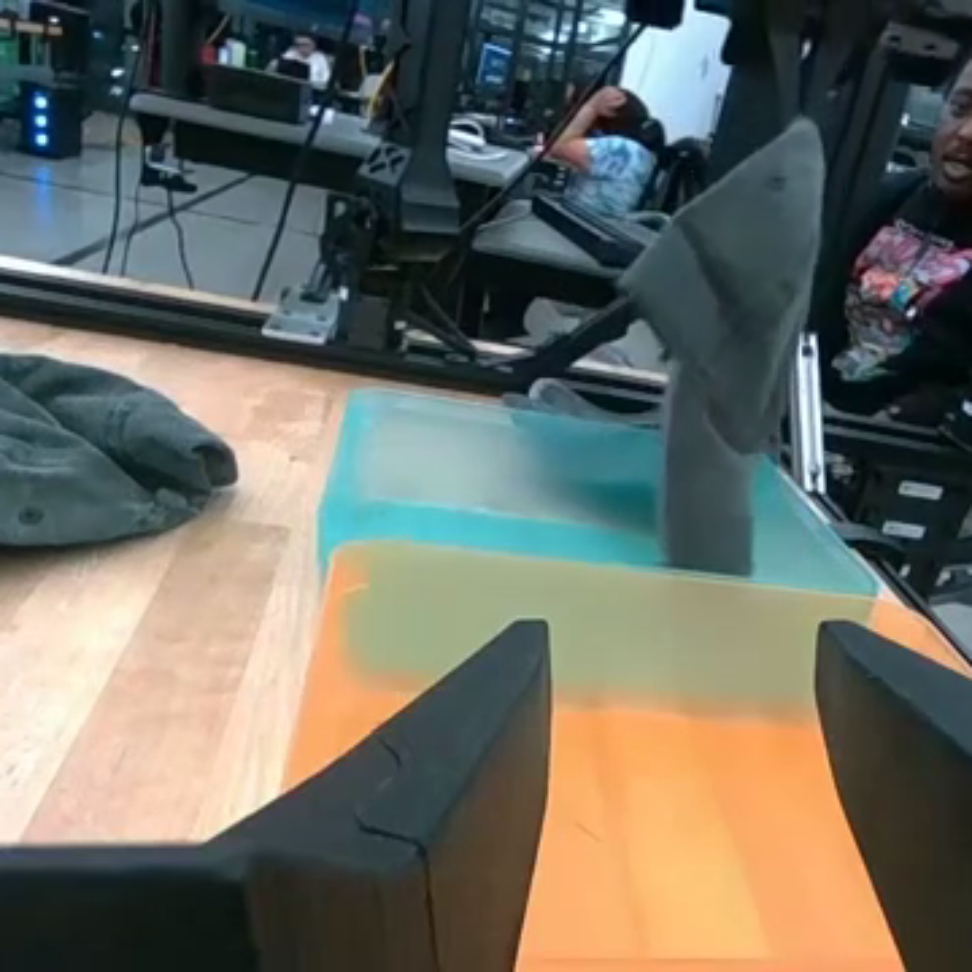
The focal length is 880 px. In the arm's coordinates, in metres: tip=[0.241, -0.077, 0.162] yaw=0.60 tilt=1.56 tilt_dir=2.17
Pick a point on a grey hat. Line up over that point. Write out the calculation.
Grey hat: at (12, 449)
Going straight down, the gripper lands: below the image
Gap right in the image ≈ -0.257 m
Gap up in the image ≈ 0.287 m
Image right, in the arm's axes = (cos(yaw), sin(yaw)) = (cos(0.60), sin(0.60)) = (0.825, 0.565)
Image up, in the arm's axes = (-sin(yaw), cos(yaw)) = (-0.565, 0.825)
Move = gap right * image right + gap up * image up = -0.257 * (0.825, 0.565) + 0.287 * (-0.565, 0.825) = (-0.374, 0.092) m
Goal = tip + move = (0.241, -0.077) + (-0.374, 0.092) = (-0.133, 0.015) m
Distance to move = sqrt((-0.374)^2 + 0.092^2) = 0.385 m
Lined up to begin with (within 0.02 m)? 0.385 >= 0.02, so no
